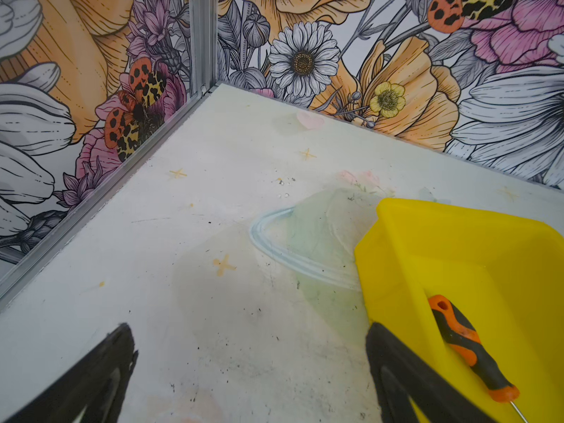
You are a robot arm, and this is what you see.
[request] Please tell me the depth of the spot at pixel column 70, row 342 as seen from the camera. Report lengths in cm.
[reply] 17.2 cm
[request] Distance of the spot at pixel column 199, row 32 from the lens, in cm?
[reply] 41.5 cm
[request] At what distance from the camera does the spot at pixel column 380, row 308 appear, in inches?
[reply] 8.8 in
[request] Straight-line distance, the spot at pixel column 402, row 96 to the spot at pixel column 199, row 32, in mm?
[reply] 385 mm
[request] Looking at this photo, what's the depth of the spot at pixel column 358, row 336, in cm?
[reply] 23.5 cm
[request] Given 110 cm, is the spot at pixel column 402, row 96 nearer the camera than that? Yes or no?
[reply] yes
